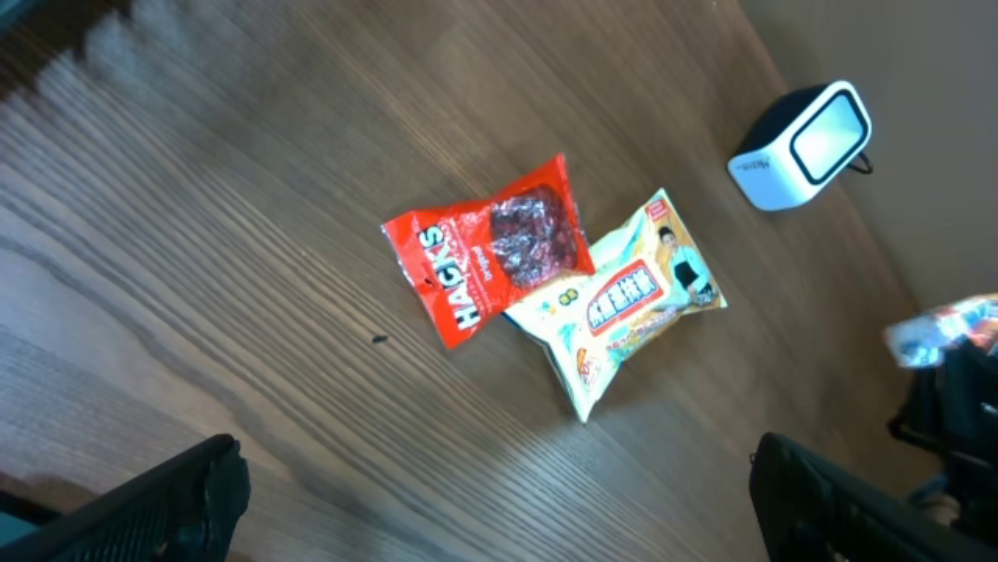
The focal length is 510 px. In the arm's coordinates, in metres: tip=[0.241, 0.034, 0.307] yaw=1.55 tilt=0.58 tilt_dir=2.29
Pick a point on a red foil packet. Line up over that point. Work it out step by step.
Red foil packet: at (479, 248)
Going straight down, the gripper lands at: (313, 295)
Gap right in the picture ≈ 0.124 m
Gap up in the picture ≈ 0.036 m
Picture right, in the arm's axes = (cos(yaw), sin(yaw)) = (cos(1.55), sin(1.55)) = (0.021, 1.000)
Picture up, in the arm's axes = (-sin(yaw), cos(yaw)) = (-1.000, 0.021)
Move = gap right × picture right + gap up × picture up = 0.124 × (0.021, 1.000) + 0.036 × (-1.000, 0.021) = (-0.033, 0.125) m
Goal = tip + move = (0.241, 0.034) + (-0.033, 0.125) = (0.208, 0.159) m
Distance to move = √((-0.033)² + 0.125²) = 0.129 m
Lined up before the move (within 0.02 m)? 0.129 ≥ 0.02, so no
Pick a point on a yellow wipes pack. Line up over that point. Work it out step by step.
Yellow wipes pack: at (594, 314)
Going straight down, the gripper lands at: (313, 295)
Gap right in the picture ≈ 0.244 m
Gap up in the picture ≈ -0.024 m
Picture right, in the arm's axes = (cos(yaw), sin(yaw)) = (cos(1.55), sin(1.55)) = (0.021, 1.000)
Picture up, in the arm's axes = (-sin(yaw), cos(yaw)) = (-1.000, 0.021)
Move = gap right × picture right + gap up × picture up = 0.244 × (0.021, 1.000) + (-0.024) × (-1.000, 0.021) = (0.029, 0.243) m
Goal = tip + move = (0.241, 0.034) + (0.029, 0.243) = (0.270, 0.277) m
Distance to move = √(0.029² + 0.243²) = 0.245 m
Lined up before the move (within 0.02 m)? 0.245 ≥ 0.02, so no
